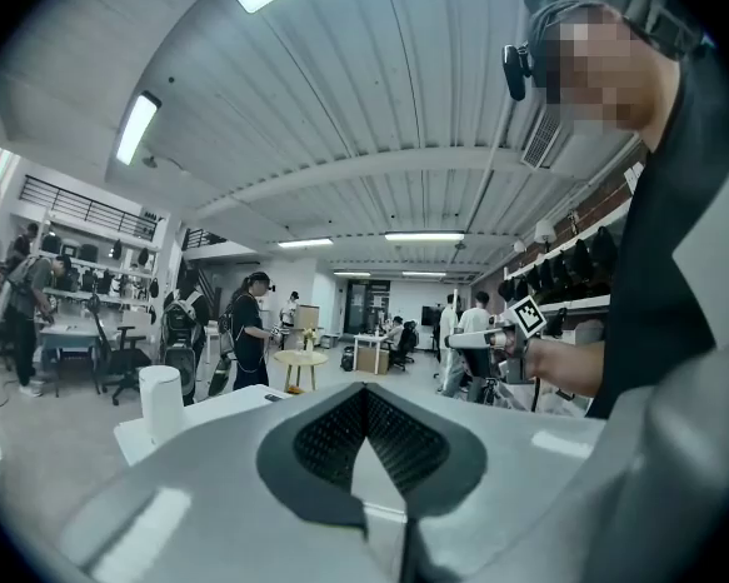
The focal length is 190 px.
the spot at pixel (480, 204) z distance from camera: 7.5 feet
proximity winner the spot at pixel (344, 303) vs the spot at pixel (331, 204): the spot at pixel (331, 204)
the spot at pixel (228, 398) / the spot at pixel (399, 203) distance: 9.4 feet
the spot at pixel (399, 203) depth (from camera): 8.5 feet
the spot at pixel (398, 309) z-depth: 15.6 feet
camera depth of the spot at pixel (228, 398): 2.4 feet
